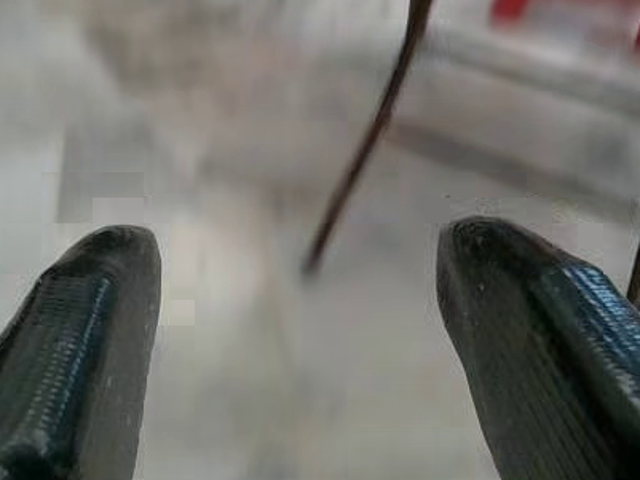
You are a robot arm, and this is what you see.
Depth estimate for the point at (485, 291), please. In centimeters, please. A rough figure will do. about 9 cm
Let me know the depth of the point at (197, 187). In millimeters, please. about 1058 mm
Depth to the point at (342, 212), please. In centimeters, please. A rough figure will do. about 104 cm
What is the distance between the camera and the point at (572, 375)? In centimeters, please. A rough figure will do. about 7 cm
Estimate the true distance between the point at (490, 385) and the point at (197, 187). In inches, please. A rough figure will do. about 39 in
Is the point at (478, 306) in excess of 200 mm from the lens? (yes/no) no
